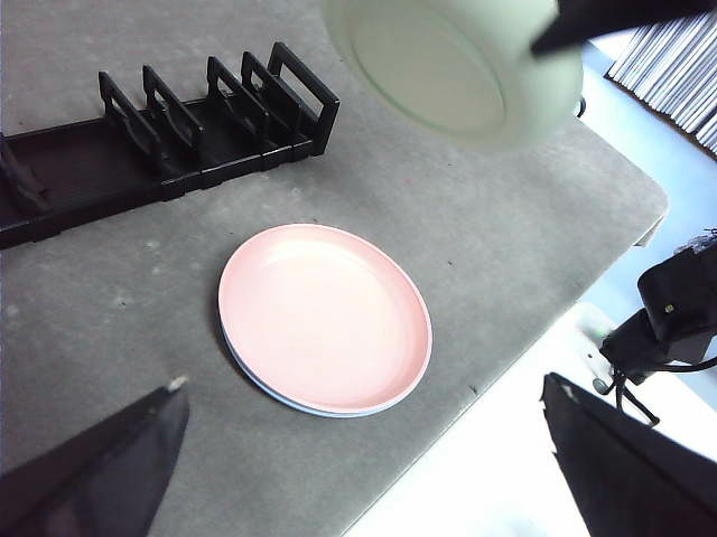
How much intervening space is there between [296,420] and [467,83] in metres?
0.29

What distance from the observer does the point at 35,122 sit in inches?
20.64

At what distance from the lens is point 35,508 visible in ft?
0.24

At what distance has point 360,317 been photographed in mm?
500

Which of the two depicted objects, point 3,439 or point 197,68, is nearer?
point 3,439

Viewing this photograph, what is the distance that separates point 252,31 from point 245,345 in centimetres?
54.0

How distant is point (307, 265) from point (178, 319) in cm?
13.4

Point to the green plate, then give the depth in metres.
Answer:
(453, 68), 0.341 metres

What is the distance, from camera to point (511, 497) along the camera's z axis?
451mm

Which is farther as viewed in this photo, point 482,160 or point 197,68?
point 482,160

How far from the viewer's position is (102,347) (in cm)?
40.8

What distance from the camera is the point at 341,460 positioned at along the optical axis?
1.361 ft

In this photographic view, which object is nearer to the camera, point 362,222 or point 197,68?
point 362,222

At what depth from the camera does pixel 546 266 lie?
0.66m

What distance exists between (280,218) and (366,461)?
27.1 centimetres

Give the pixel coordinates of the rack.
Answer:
(168, 147)

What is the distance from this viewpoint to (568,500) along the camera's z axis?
1.533 ft

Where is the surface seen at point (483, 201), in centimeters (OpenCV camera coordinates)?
(16.0, -9.3, 69.9)

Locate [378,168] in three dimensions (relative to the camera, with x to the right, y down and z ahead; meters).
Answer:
(0.014, -0.133, 0.667)
